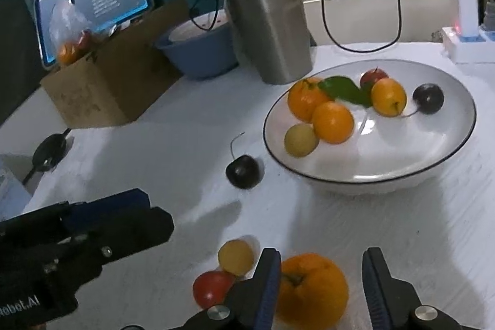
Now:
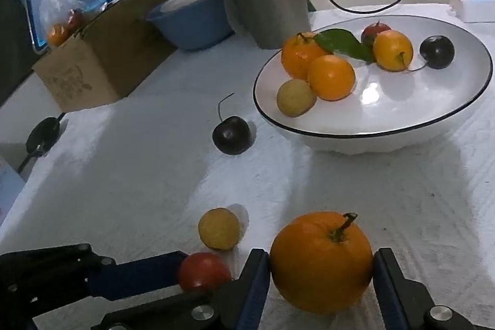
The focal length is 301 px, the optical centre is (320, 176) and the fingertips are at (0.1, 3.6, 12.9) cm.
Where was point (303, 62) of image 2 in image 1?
[308, 107]
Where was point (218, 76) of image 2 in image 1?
[224, 109]
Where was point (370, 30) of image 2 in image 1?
[368, 77]
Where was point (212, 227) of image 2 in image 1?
[231, 256]
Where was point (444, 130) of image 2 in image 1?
[432, 175]
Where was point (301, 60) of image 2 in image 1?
[307, 105]
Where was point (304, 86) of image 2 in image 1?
[308, 129]
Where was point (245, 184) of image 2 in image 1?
[256, 217]
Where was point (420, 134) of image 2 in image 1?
[411, 179]
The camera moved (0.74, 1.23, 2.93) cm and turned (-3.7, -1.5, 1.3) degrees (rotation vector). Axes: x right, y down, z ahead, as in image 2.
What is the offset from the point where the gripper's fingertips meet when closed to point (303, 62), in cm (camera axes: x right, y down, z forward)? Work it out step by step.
Same point in image 1: (308, 107)
Lens distortion: too large to triangulate
Depth by eye ≈ 22.6 cm
Right of the camera ≈ -1.3 cm
Down from the camera ≈ -9.0 cm
From the fingertips = (right, down, depth) − fingertips = (-1.3, -9.0, 22.6) − (0.1, 3.6, 12.9) = (-1.4, -12.6, 9.7) cm
Is that point where the fingertips would close? no
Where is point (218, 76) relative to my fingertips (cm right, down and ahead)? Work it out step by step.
Same point in image 1: (224, 109)
Lens distortion: too large to triangulate
Depth by eye ≈ 31.5 cm
Right of the camera ≈ -11.6 cm
Down from the camera ≈ -11.4 cm
From the fingertips = (right, down, depth) − fingertips = (-11.6, -11.4, 31.5) − (0.1, 3.6, 12.9) = (-11.7, -15.0, 18.6) cm
Is that point where the fingertips would close? no
